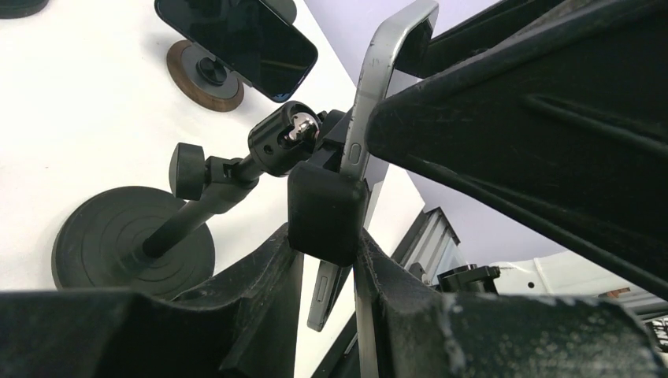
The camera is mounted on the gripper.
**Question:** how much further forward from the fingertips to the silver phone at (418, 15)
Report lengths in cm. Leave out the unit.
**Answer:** 1.8

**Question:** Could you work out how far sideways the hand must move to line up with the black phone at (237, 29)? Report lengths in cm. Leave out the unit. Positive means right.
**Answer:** -9.7

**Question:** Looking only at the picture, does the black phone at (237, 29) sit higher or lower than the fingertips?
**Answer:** higher

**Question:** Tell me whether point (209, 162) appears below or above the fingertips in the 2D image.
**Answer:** above

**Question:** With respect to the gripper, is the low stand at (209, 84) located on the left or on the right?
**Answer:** left

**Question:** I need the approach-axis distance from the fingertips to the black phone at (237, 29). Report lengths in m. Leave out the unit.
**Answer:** 0.251

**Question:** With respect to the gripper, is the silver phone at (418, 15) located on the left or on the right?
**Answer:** right

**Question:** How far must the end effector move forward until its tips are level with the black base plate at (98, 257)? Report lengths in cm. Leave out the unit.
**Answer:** 2.9

